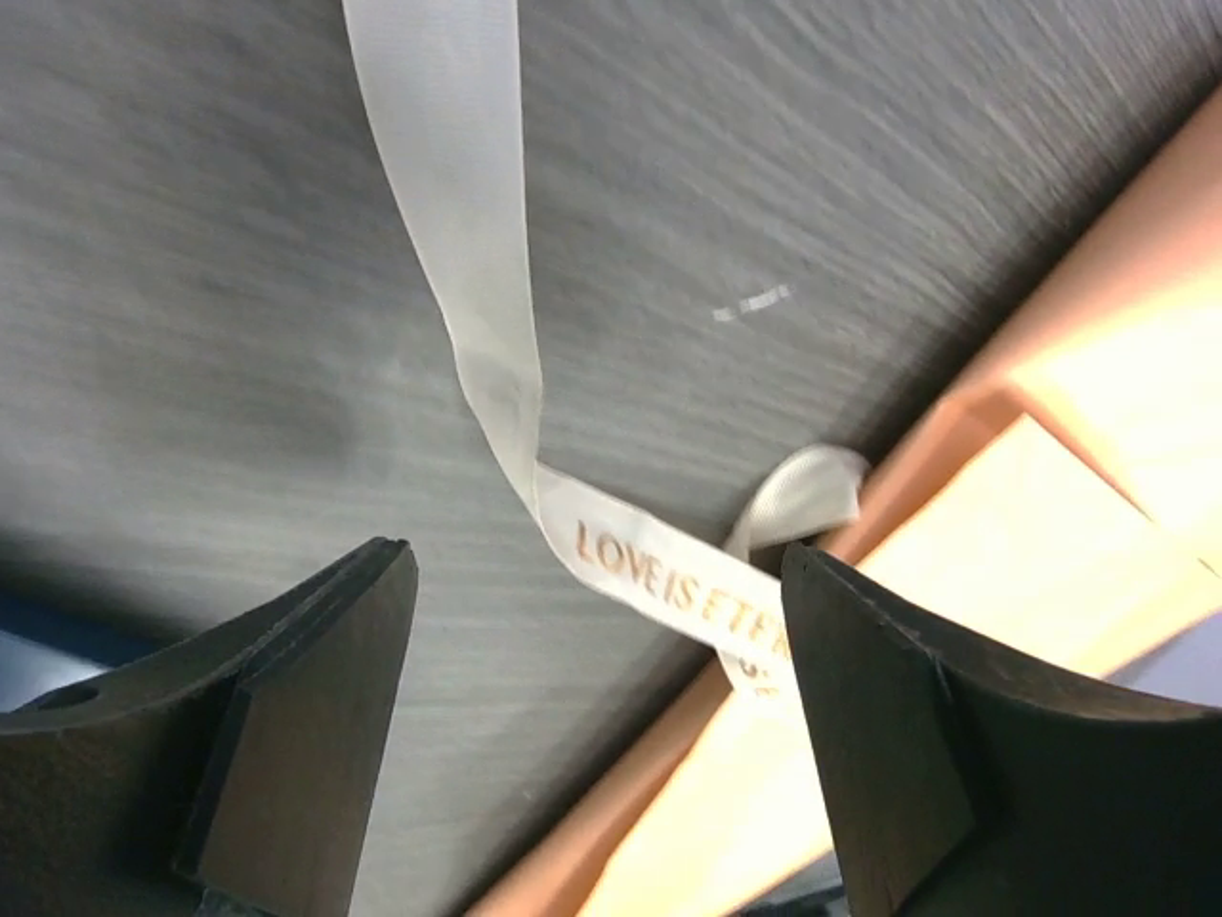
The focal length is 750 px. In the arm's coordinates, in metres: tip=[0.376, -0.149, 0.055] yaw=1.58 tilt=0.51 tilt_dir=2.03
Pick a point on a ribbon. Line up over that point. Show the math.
Ribbon: pixel (468, 287)
Spot straight below the gripper: (524, 451)
Offset right in the image ≈ -0.009 m
Offset up in the image ≈ 0.042 m
Image right, in the arm's axes = (cos(yaw), sin(yaw)) = (cos(1.58), sin(1.58)) = (-0.009, 1.000)
Image up, in the arm's axes = (-sin(yaw), cos(yaw)) = (-1.000, -0.009)
Move = offset right × image right + offset up × image up = -0.009 × (-0.009, 1.000) + 0.042 × (-1.000, -0.009) = (-0.042, -0.009) m
Target = tip + move = (0.376, -0.149) + (-0.042, -0.009) = (0.334, -0.158) m
Distance to move = √((-0.042)² + (-0.009)²) = 0.043 m
Already lined up (within 0.02 m)? 0.043 ≥ 0.02, so no
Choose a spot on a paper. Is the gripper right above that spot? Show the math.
Paper: pixel (1089, 554)
Spot straight below the gripper: (524, 451)
Offset right in the image ≈ 0.179 m
Offset up in the image ≈ -0.072 m
Image right, in the arm's axes = (cos(yaw), sin(yaw)) = (cos(1.58), sin(1.58)) = (-0.009, 1.000)
Image up, in the arm's axes = (-sin(yaw), cos(yaw)) = (-1.000, -0.009)
Move = offset right × image right + offset up × image up = 0.179 × (-0.009, 1.000) + (-0.072) × (-1.000, -0.009) = (0.070, 0.180) m
Target = tip + move = (0.376, -0.149) + (0.070, 0.180) = (0.446, 0.031) m
Distance to move = √(0.070² + 0.180²) = 0.193 m
Lined up (within 0.02 m)? 0.193 ≥ 0.02, so no
